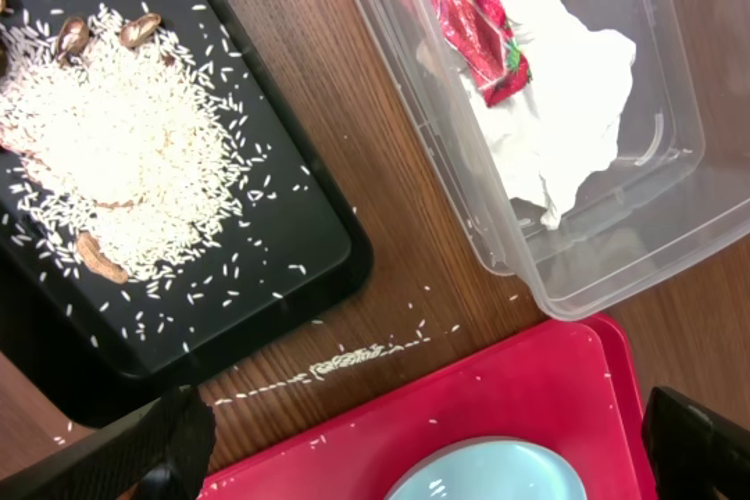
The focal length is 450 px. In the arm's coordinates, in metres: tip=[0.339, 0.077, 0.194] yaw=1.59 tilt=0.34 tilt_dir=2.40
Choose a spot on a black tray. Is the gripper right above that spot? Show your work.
Black tray: at (102, 381)
Going straight down, the gripper lands at: (350, 237)
Offset right in the image: about -0.149 m
Offset up in the image: about -0.081 m
Image right, in the arm's axes = (cos(yaw), sin(yaw)) = (cos(1.59), sin(1.59)) = (-0.019, 1.000)
Image up, in the arm's axes = (-sin(yaw), cos(yaw)) = (-1.000, -0.019)
Move = offset right * image right + offset up * image up = -0.149 * (-0.019, 1.000) + (-0.081) * (-1.000, -0.019) = (0.084, -0.147) m
New position = tip + move = (0.339, 0.077) + (0.084, -0.147) = (0.423, -0.070) m
Length of the move = sqrt(0.084^2 + (-0.147)^2) = 0.169 m
Lined up (within 0.02 m)? 0.169 >= 0.02, so no
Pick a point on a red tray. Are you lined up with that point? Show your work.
Red tray: at (543, 389)
Going straight down, the gripper lands at: (350, 237)
Offset right in the image: about 0.147 m
Offset up in the image: about -0.126 m
Image right, in the arm's axes = (cos(yaw), sin(yaw)) = (cos(1.59), sin(1.59)) = (-0.019, 1.000)
Image up, in the arm's axes = (-sin(yaw), cos(yaw)) = (-1.000, -0.019)
Move = offset right * image right + offset up * image up = 0.147 * (-0.019, 1.000) + (-0.126) * (-1.000, -0.019) = (0.123, 0.149) m
New position = tip + move = (0.339, 0.077) + (0.123, 0.149) = (0.462, 0.226) m
Length of the move = sqrt(0.123^2 + 0.149^2) = 0.193 m
Lined up (within 0.02 m)? 0.193 >= 0.02, so no
